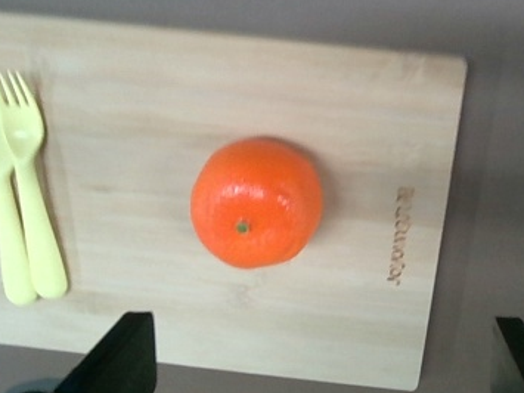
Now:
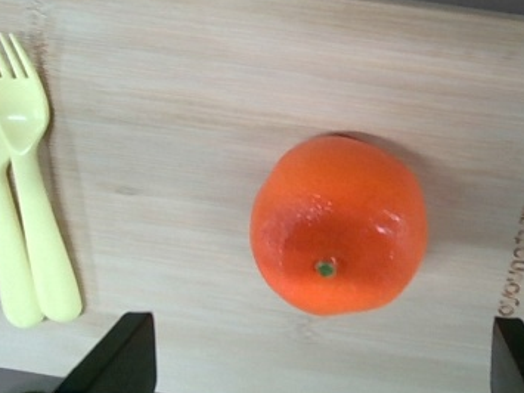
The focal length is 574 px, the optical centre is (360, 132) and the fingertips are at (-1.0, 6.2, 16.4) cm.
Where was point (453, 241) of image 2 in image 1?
[350, 217]
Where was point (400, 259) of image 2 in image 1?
[296, 220]
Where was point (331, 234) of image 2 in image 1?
[244, 202]
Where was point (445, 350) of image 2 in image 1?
[352, 308]
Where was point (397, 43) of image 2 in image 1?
[295, 70]
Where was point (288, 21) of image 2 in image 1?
[217, 57]
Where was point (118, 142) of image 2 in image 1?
[96, 151]
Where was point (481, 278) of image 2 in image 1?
[374, 246]
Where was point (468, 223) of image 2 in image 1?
[359, 203]
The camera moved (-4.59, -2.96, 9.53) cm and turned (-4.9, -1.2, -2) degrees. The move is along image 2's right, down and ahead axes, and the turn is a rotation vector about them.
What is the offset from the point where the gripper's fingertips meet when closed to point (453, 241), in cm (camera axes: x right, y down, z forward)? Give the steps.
Match in image 1: (350, 217)
Lens distortion: small
Without the rotation = (350, 217) rotated by (4.9, 1.2, 2) degrees = (360, 167)
Parallax in x = 360 - 453 = -93 px
Pixels from centre = 360 - 360 = 0 px
Depth = (focal length * move right - pixels from centre * move ahead) / parallax = (574 * (-4.59) - 0 * 9.53) / (-93) = (-2634.66 - 0) / (-93) = -2634.66 / (-93) = 28.3 cm
Right of the camera = (x - centre x) * depth / focal length = (453 - 360) * 28.3 / 574 = 4.6 cm
Down from the camera = (y - centre y) * depth / focal length = (241 - 132) * 28.3 / 574 = 5.4 cm
Offset = (right, down, depth) - fingertips = (4.6, 5.4, 28.3) - (-1.0, 6.2, 16.4) = (5.6, -0.8, 11.9) cm
Between the fingers? no
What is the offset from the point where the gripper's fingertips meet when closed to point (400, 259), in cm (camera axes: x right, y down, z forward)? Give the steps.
Match in image 1: (296, 220)
Lens distortion: small
Without the rotation = (296, 220) rotated by (4.9, 1.2, 2) degrees = (307, 168)
Parallax in x = 307 - 400 = -93 px
Pixels from centre = 307 - 360 = -53 px
Depth = (focal length * move right - pixels from centre * move ahead) / parallax = (574 * (-4.59) - (-53) * 9.53) / (-93) = (-2634.66 - (-505.09)) / (-93) = -2129.57 / (-93) = 22.9 cm
Right of the camera = (x - centre x) * depth / focal length = (400 - 360) * 22.9 / 574 = 1.6 cm
Down from the camera = (y - centre y) * depth / focal length = (259 - 132) * 22.9 / 574 = 5.1 cm
Offset = (right, down, depth) - fingertips = (1.6, 5.1, 22.9) - (-1.0, 6.2, 16.4) = (2.6, -1.1, 6.5) cm
Between the fingers? no
